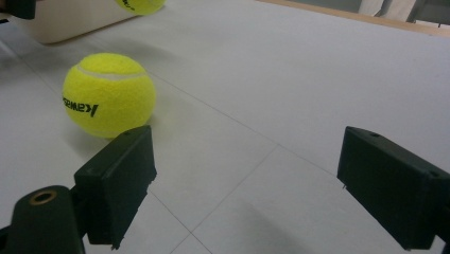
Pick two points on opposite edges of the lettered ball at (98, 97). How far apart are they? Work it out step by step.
Actual size ≈ 6.2 cm
Endpoints: (67, 111), (148, 76)
Size in the image = √((148 - 67)² + (111 - 76)²) = 88 px
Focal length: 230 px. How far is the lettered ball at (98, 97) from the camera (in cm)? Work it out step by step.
Distance = focal length · actual size / size in the image = 230 · 6.2 / 88 = 16.2 cm
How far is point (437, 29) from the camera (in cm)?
36.9
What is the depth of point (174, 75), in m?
0.267
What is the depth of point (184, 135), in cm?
19.6
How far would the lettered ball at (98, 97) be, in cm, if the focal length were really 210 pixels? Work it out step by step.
Distance = focal length · actual size / size in the image = 210 · 6.2 / 88 = 14.8 cm
